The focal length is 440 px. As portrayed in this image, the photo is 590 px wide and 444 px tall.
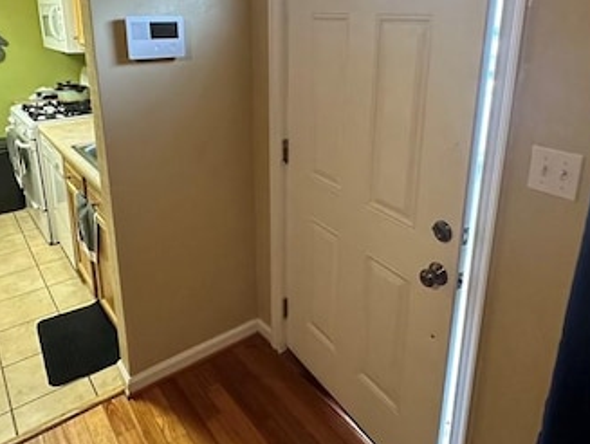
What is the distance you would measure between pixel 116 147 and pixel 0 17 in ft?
9.97

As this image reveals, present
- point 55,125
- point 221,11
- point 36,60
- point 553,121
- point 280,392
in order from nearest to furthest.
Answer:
1. point 553,121
2. point 221,11
3. point 280,392
4. point 55,125
5. point 36,60

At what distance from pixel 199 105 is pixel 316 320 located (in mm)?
1038

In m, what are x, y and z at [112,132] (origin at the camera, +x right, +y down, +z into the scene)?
(-0.68, -0.35, 1.62)

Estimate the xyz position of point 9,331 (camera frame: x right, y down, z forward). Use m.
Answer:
(-1.50, 0.53, 2.50)

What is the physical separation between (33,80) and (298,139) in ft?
11.1

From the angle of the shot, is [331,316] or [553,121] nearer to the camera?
[553,121]

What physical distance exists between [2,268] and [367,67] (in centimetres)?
287

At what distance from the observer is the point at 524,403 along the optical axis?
131 cm

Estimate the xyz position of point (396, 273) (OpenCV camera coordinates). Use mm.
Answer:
(333, 148, 1514)

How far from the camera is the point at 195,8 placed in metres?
1.61

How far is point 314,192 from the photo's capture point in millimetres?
1751

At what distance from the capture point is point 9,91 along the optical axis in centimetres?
383

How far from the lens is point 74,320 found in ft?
8.44

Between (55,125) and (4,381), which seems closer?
(4,381)

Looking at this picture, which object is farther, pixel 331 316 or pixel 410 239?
pixel 331 316

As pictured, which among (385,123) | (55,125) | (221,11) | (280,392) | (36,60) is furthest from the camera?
(36,60)

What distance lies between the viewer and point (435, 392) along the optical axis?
1518mm

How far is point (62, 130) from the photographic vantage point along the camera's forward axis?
9.22 feet

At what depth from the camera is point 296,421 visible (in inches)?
78.0

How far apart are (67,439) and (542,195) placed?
192cm

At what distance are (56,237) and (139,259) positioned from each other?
1686 mm

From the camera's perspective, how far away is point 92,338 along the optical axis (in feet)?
8.02
